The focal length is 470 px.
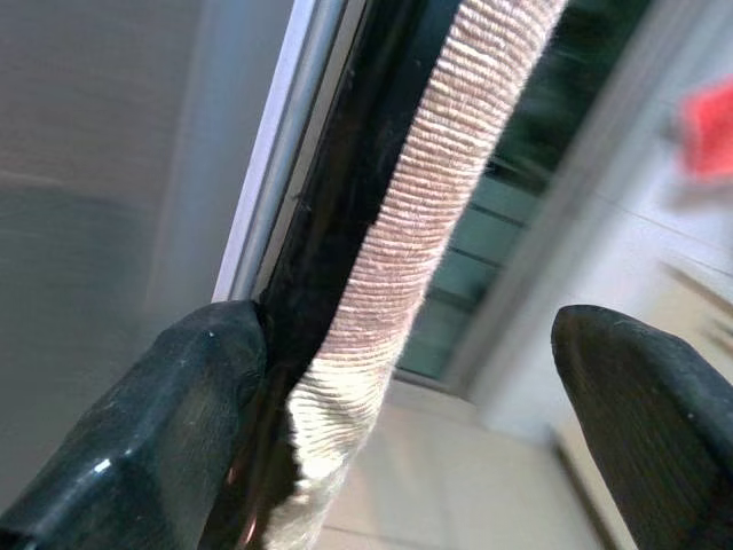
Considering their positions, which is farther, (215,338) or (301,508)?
(301,508)

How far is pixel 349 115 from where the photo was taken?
0.073 m

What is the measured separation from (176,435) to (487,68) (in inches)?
2.75

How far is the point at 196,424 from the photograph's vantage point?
66mm

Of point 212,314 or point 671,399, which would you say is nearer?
point 671,399

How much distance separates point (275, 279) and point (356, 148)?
3.0 centimetres

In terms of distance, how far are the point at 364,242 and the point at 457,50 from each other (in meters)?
0.033

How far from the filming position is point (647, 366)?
0.229 feet

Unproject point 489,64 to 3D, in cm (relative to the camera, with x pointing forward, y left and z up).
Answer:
(7.1, -1.8, 3.3)

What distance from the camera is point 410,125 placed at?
0.237 feet

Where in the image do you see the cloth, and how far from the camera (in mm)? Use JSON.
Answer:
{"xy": [458, 149], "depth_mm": 76}

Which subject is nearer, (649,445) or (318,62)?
(649,445)

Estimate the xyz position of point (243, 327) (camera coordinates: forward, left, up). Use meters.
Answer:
(0.085, 0.023, -0.009)

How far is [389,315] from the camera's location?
8.9cm

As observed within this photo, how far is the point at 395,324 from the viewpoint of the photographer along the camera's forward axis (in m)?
0.091

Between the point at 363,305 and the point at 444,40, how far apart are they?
4.5 centimetres

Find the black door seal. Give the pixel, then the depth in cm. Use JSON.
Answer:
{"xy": [343, 229], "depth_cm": 7.9}

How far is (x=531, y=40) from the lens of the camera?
73mm

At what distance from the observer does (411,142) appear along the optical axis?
0.073 metres
